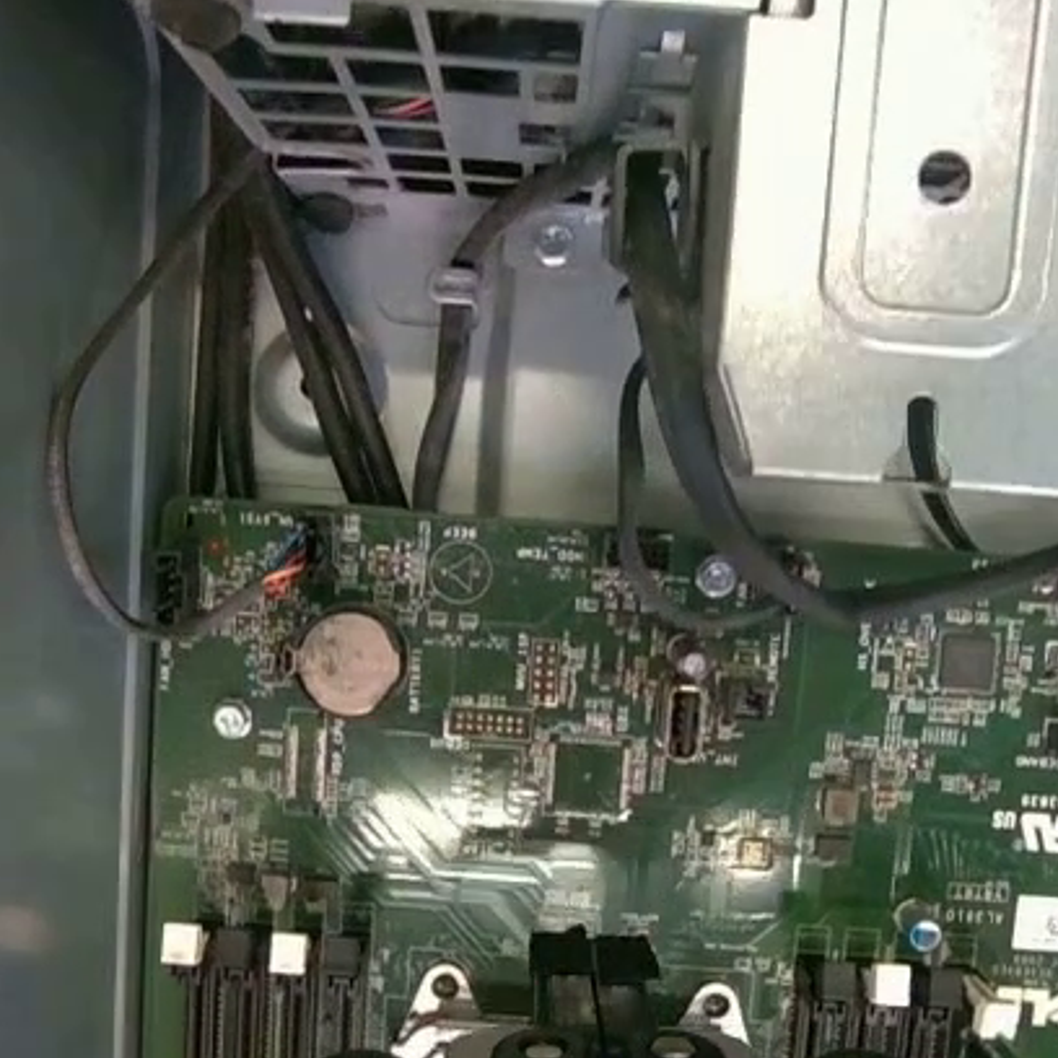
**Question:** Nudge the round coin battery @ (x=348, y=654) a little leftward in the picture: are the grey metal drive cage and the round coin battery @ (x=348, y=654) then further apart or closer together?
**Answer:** Further apart

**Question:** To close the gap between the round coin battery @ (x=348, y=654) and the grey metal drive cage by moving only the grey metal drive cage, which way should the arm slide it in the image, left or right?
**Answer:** Left

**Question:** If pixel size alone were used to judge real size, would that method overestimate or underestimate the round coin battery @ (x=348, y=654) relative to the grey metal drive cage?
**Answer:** Underestimate

